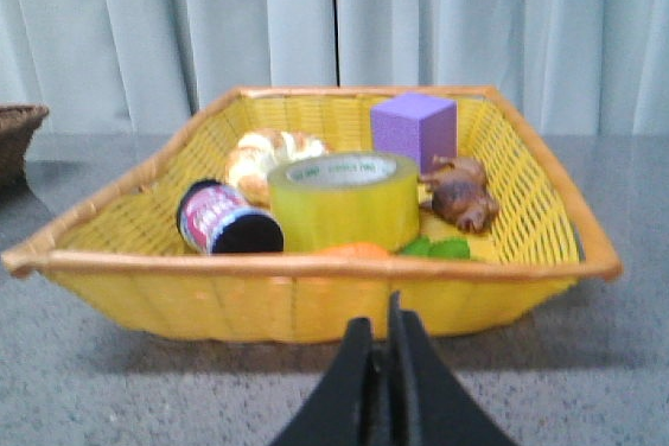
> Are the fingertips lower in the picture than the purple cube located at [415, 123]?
Yes
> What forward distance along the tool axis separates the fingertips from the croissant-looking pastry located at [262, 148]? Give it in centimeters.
About 39.2 centimeters
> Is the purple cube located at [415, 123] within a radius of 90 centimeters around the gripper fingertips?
Yes
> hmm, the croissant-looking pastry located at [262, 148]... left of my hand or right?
Left
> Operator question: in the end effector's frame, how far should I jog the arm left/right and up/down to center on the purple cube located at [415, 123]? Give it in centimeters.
Right 3.1 centimeters; down 4.8 centimeters
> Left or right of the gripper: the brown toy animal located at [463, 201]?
Right
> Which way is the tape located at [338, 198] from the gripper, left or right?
Left
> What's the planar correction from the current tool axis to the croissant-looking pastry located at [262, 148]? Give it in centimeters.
Left 10.2 centimeters; down 6.6 centimeters
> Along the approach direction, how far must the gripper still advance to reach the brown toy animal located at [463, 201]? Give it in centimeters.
About 31.5 centimeters
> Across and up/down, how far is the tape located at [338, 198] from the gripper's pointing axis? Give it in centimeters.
Left 2.8 centimeters; down 6.2 centimeters
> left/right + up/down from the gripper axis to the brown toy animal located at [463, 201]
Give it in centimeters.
Right 6.2 centimeters; down 8.5 centimeters
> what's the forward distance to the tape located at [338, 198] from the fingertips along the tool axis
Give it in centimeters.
About 25.7 centimeters
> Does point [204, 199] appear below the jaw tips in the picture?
No
